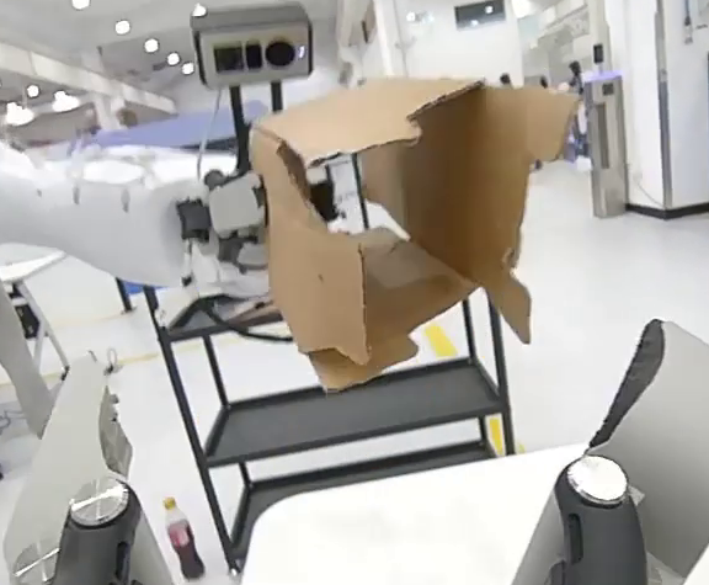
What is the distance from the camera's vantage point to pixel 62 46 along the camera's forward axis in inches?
235.18

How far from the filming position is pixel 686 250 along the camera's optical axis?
3.63m

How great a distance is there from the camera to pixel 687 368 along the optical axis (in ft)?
0.31

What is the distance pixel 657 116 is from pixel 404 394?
137.17 inches

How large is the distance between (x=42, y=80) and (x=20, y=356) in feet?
13.46

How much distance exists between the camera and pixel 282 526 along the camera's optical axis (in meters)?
0.58

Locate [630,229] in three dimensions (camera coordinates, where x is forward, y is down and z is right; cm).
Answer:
(434.4, -44.1, 199.5)

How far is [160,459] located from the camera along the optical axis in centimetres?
235.5

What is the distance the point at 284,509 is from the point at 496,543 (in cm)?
23.2

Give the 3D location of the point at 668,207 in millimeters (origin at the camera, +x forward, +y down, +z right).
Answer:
(4244, -598, 2237)

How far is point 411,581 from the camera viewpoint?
18.35 inches

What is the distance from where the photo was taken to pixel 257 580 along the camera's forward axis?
1.686 feet

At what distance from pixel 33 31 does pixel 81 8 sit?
1.690 ft

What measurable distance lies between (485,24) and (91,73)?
12.547ft

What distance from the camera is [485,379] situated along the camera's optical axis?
4.993ft

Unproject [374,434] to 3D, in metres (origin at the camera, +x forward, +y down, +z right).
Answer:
(1.397, 0.348, 0.028)

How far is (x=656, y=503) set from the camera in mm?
80

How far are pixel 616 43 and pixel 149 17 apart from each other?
4341mm
